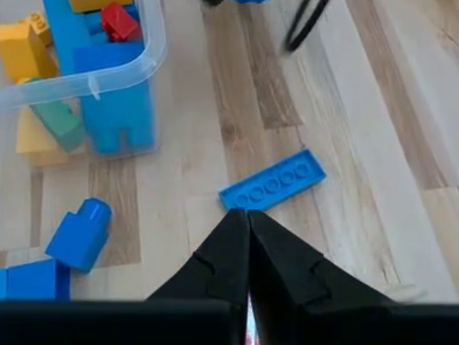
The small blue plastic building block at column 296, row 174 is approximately 3.4 cm in width.
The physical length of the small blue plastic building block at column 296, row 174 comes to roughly 9.8 cm.
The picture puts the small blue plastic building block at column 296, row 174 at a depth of 35.4 cm.
